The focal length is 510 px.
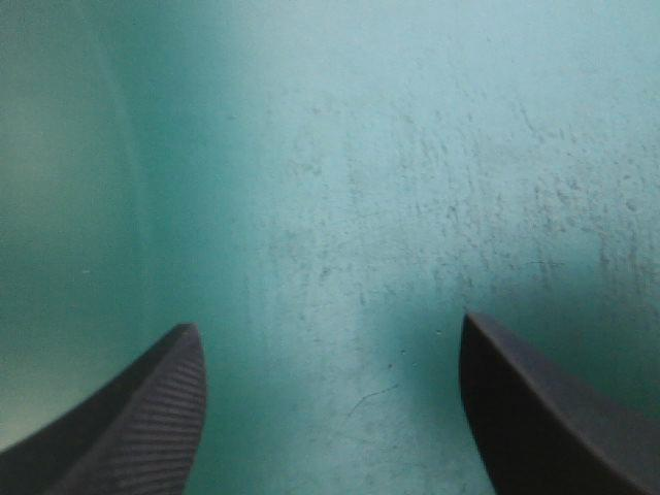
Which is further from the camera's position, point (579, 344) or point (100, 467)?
point (579, 344)

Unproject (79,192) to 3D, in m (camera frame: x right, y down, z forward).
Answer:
(-0.176, -0.021, 0.368)

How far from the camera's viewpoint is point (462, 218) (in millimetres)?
396

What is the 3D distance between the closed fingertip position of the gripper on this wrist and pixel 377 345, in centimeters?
24.7

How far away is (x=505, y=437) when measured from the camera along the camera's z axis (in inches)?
3.72

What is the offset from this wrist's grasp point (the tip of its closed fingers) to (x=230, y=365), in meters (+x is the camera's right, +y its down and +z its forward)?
(-0.065, 0.064, 0.221)

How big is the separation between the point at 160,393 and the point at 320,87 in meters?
0.356

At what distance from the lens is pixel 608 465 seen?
0.062m

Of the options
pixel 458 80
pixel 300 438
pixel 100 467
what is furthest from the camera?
pixel 458 80

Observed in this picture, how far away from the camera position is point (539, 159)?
0.419m

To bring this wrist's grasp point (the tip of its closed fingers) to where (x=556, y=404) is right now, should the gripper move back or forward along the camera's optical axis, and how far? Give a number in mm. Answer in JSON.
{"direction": "back", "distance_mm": 41}

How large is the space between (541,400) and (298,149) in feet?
1.095

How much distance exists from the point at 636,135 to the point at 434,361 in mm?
264

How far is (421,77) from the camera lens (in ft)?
1.414

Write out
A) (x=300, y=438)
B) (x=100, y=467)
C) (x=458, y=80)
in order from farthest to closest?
(x=458, y=80) > (x=300, y=438) > (x=100, y=467)

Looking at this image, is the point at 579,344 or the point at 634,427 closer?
the point at 634,427

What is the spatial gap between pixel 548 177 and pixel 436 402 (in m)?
0.201

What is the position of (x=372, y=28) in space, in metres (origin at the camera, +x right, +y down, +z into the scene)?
(0.040, -0.167, 0.442)

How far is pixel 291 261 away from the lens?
0.369 m

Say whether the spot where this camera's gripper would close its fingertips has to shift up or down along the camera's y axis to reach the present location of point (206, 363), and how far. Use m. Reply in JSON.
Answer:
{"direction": "down", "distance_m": 0.063}

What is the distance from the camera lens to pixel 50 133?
0.380 m

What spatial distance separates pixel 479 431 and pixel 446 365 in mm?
262

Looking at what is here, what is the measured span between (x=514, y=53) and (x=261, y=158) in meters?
0.241

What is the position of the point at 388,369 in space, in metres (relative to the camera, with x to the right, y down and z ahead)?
(0.043, 0.102, 0.354)

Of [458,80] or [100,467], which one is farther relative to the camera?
[458,80]

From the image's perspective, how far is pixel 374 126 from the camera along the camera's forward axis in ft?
1.351

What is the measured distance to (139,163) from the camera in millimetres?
380
